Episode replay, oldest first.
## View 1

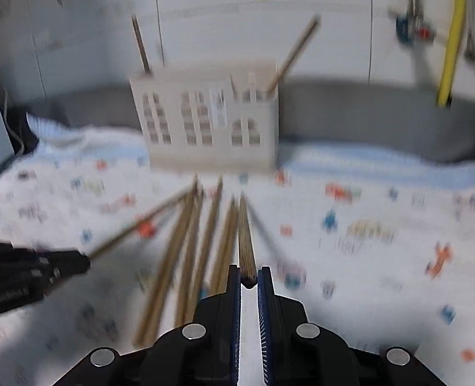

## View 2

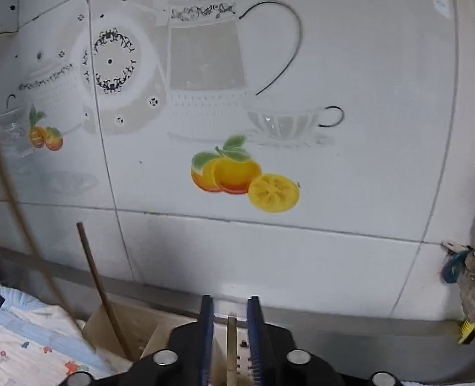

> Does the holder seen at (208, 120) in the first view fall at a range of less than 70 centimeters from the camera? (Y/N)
Y
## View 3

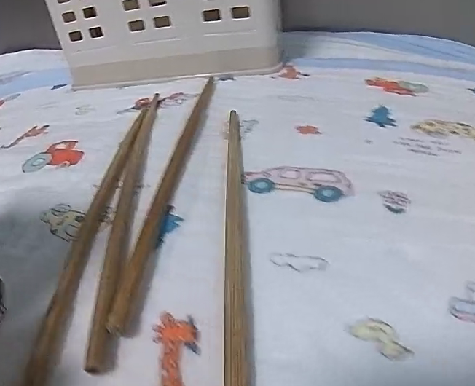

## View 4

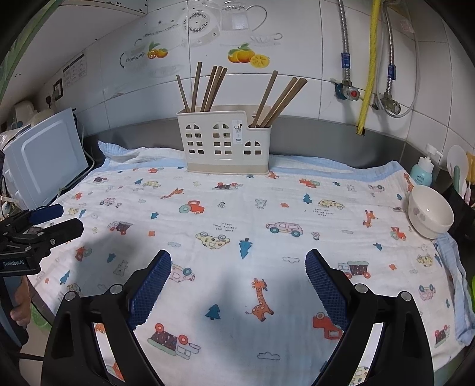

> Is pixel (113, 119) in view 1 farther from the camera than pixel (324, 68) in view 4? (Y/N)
Y
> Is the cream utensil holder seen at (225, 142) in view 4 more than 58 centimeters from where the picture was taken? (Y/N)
N
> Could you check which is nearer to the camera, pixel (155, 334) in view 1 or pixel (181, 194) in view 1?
pixel (155, 334) in view 1
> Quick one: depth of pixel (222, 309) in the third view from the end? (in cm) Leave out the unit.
31.4
